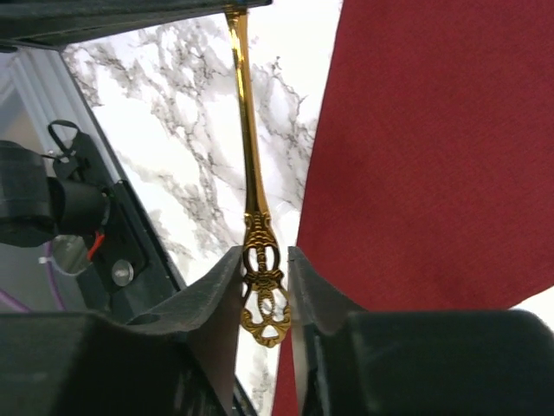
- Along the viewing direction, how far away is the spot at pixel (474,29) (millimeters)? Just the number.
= 267
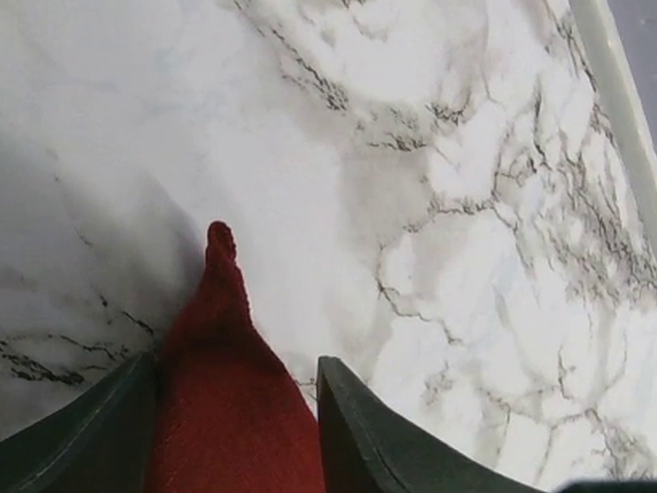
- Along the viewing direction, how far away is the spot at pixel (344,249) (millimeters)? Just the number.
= 189
